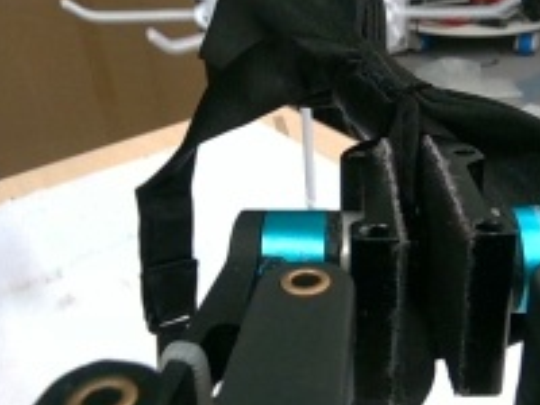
**Which of the cloth at (314, 6) and the spot at pixel (336, 190) is at the front, depth-wise?**
the cloth at (314, 6)

**Estimate the true distance between the spot at pixel (336, 190) and the cloth at (314, 6).**
approx. 421mm

**How far off is the spot at pixel (182, 112) from whoever took this picture?**
approx. 2246mm

**For this image, determine the depth of the spot at pixel (133, 333).**
approx. 405mm

**Tell me the distance between the spot at pixel (103, 233) and the spot at pixel (182, 112).**
approx. 1781mm

**From the camera's viewpoint, is the spot at pixel (103, 233) closer in than the spot at pixel (495, 328)?**
nope

**What's the depth of the spot at pixel (209, 193) in this frame?**
approx. 554mm

